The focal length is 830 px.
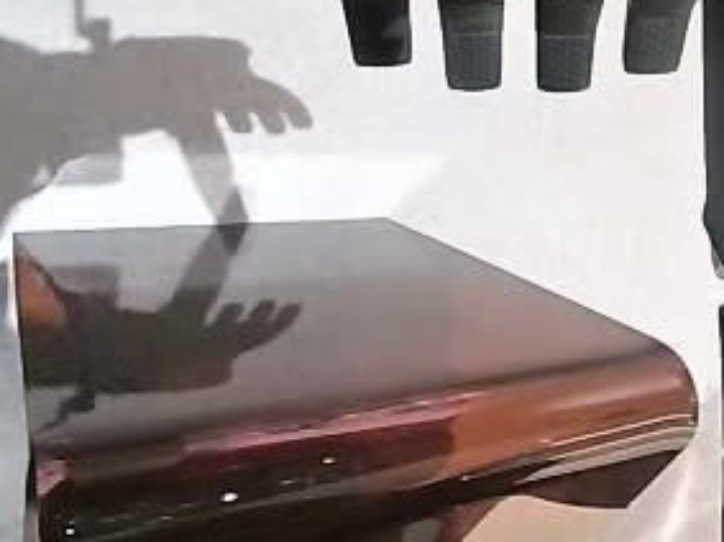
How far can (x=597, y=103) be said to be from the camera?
2.536 feet

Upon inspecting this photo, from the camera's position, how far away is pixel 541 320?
399mm

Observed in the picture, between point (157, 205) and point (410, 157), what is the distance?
0.20 m

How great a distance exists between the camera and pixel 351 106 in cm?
68.3

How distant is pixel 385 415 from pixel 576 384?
3.24 inches

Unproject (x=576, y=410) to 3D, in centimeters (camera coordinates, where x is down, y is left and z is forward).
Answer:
(5.5, -8.5, 32.9)

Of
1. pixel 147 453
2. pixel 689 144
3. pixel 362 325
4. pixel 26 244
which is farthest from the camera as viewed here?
pixel 689 144

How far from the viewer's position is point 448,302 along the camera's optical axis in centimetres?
42.9

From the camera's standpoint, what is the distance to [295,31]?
666 mm

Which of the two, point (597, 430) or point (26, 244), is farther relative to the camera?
point (26, 244)

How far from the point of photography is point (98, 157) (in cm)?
61.5

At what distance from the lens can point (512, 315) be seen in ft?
1.33

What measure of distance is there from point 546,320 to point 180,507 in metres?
0.19

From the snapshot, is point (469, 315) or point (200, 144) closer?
point (469, 315)

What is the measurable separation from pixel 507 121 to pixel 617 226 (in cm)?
15.7

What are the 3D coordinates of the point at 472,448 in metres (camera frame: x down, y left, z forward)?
(0.064, -0.041, 0.313)

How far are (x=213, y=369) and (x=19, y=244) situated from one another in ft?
0.94

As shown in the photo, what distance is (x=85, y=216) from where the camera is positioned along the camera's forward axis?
0.61 metres

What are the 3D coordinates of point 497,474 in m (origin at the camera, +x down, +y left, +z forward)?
(0.075, -0.052, 0.322)

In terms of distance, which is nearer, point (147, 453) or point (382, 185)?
point (147, 453)

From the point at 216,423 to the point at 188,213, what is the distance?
1.216 ft

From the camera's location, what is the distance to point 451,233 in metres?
0.72

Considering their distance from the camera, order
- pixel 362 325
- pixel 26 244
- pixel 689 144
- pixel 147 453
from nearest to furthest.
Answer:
pixel 147 453, pixel 362 325, pixel 26 244, pixel 689 144
